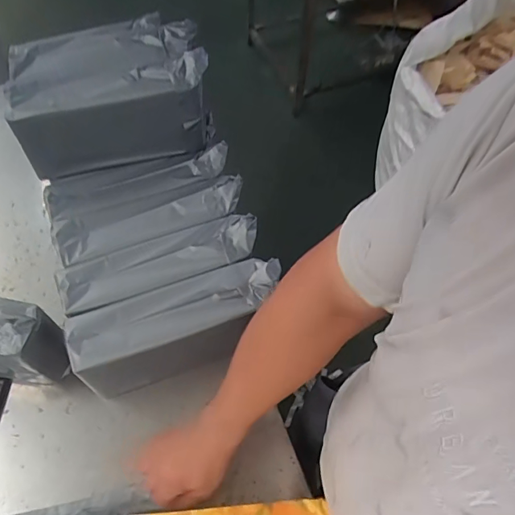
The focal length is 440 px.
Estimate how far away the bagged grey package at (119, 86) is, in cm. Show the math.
Edge pixels: (5, 110), (205, 70)
Real size ≈ 35.5 cm
Size in pixels = sqrt((205 - 5)^2 + (110 - 70)^2) = 204 px
Depth = focal length * real size / size in pixels = 440 * 35.5 / 204 = 76.6 cm
